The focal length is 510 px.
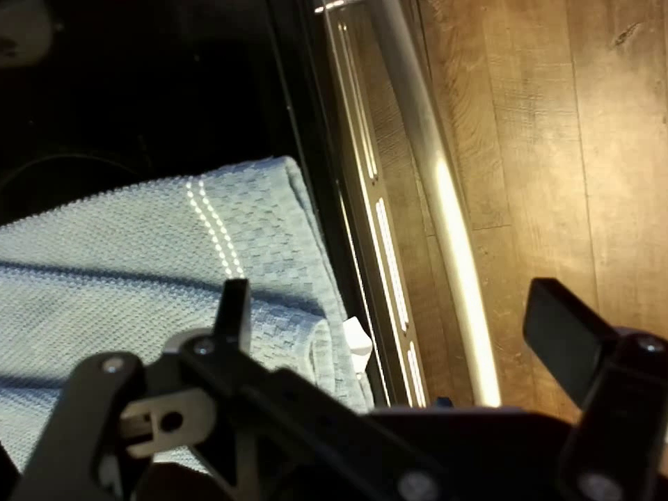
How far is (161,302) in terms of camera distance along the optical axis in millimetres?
333

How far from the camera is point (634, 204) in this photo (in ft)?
3.679

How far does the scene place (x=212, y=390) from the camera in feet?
0.340

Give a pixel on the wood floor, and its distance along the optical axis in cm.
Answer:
(627, 174), 110.2 cm

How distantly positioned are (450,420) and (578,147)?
3.762ft

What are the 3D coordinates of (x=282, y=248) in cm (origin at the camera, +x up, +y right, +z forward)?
(0.1, -3.2, 30.7)

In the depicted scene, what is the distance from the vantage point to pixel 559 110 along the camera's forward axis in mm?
1088

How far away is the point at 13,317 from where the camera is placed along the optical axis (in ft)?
1.279

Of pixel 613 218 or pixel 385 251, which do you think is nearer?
pixel 385 251

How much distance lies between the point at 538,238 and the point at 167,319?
103.9 cm

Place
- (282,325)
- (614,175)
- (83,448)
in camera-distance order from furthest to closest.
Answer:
(614,175) > (282,325) > (83,448)

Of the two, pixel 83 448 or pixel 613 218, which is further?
pixel 613 218

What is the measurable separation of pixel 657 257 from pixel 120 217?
1.169 metres

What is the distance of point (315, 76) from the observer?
0.280m

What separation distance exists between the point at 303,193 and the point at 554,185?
0.996 meters

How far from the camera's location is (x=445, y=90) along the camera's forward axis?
44.11 inches

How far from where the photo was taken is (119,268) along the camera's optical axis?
0.353 meters

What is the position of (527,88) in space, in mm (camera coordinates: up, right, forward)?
(334, 397, 1085)
